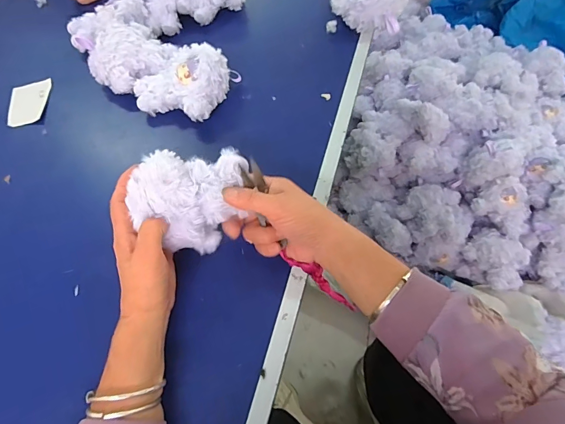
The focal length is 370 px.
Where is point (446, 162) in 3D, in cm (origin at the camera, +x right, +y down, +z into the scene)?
(37.7, -11.8, 88.5)

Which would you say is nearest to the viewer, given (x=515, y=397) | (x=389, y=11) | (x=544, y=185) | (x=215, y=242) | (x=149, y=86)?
(x=515, y=397)

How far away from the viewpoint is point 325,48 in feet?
1.93

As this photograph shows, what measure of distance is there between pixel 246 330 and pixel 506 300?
677 mm

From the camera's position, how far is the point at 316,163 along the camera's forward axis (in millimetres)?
493

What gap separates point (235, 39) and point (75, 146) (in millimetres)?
323

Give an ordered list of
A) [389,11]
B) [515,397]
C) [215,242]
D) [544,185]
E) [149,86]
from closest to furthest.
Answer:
[515,397], [215,242], [149,86], [389,11], [544,185]

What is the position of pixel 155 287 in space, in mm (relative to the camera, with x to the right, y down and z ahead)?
(-123, 72, 345)

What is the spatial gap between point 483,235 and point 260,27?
65.2 cm

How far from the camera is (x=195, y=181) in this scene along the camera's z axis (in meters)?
0.35

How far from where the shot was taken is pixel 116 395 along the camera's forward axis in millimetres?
317

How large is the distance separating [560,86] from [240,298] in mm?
1051

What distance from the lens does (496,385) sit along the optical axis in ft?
1.09

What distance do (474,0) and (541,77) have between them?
42.1 centimetres

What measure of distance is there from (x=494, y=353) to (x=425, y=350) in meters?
0.05

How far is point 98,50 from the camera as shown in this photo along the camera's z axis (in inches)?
20.14

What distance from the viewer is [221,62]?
497mm

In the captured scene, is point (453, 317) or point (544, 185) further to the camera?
point (544, 185)

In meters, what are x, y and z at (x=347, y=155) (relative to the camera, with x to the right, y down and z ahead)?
(0.161, -0.148, 0.947)

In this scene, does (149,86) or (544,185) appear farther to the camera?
(544,185)

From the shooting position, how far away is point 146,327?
34.4cm

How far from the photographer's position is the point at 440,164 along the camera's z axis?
34.86 inches

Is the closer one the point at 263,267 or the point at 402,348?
the point at 402,348
